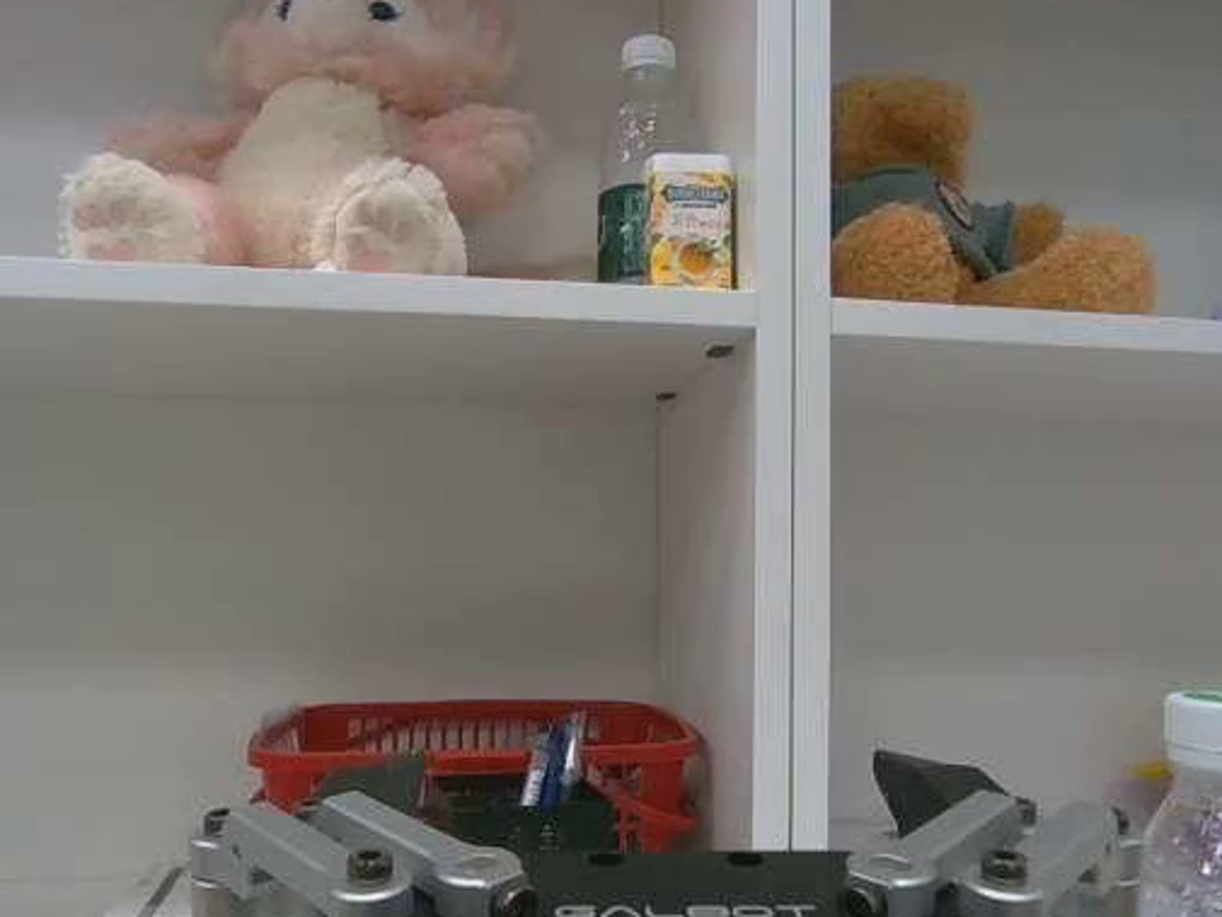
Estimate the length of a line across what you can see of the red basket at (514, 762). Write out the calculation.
Real size ≈ 24.3 cm
Endpoints: (256, 733), (684, 782)
Size in the image = √((684 - 256)² + (782 - 733)²) = 431 px
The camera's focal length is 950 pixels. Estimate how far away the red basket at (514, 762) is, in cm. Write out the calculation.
Distance = focal length · real size / size in the image = 950 · 24.3 / 431 = 53.6 cm
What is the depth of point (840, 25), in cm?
71.1
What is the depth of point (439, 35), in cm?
57.6
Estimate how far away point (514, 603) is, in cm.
67.5
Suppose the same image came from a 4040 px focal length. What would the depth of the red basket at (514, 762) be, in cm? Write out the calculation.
Distance = focal length · real size / size in the image = 4040 · 24.3 / 431 = 227.8 cm
